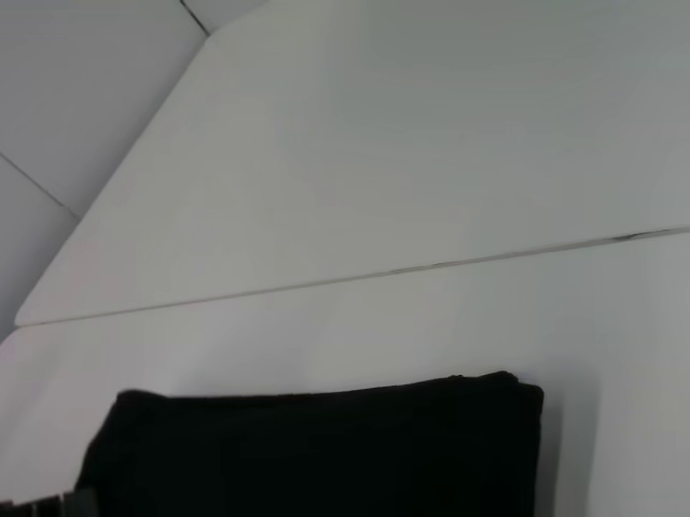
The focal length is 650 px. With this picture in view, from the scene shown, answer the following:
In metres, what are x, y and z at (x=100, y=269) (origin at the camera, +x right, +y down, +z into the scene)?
(-0.274, 0.011, 0.718)

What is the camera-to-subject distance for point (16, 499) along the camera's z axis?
0.514m

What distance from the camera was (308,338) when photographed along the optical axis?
43.7cm

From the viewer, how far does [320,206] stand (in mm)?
540

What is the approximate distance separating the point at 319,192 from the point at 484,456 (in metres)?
0.304

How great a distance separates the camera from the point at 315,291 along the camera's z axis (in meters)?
0.468

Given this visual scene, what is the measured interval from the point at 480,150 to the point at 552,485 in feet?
0.829

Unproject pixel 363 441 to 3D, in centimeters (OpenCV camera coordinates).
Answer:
(0.6, 9.6, 34.6)

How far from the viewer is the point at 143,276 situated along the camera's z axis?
647mm

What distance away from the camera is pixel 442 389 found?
34.2 centimetres

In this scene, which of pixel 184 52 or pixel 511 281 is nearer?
pixel 511 281

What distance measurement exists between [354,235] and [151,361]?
7.82 inches

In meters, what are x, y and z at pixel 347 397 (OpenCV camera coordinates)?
(-0.002, 0.079, 0.375)

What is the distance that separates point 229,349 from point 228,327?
24mm

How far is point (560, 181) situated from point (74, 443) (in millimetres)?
412

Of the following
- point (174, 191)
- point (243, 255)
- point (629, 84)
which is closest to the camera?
point (629, 84)

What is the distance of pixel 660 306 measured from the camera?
308mm

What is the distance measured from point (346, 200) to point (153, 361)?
0.666 feet

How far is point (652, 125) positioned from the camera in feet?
1.266

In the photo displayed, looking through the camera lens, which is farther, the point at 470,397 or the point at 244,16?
the point at 244,16

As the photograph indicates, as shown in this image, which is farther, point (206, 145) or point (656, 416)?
point (206, 145)

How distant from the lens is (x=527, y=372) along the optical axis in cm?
32.5

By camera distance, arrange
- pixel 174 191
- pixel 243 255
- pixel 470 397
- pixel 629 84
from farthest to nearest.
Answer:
pixel 174 191 > pixel 243 255 > pixel 629 84 > pixel 470 397
